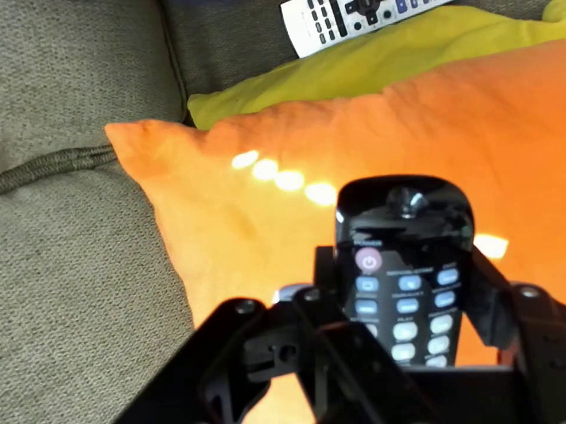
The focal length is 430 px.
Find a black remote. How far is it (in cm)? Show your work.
Location: (403, 215)
Edges: (336, 267), (464, 272)
Apparent span = sqrt((464 - 336)^2 + (272 - 267)^2) = 128 px
Physical span ≈ 4.4 cm
Distance from the camera = focal length * physical span / apparent span = 430 * 4.4 / 128 = 14.8 cm
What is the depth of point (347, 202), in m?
0.15
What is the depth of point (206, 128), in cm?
39.6
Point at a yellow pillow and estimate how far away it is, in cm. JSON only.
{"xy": [456, 33], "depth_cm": 36.6}
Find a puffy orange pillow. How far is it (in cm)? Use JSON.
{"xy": [550, 124], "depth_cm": 22.9}
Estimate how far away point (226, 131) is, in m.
0.27
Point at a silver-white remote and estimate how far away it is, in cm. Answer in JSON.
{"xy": [325, 22], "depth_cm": 38.5}
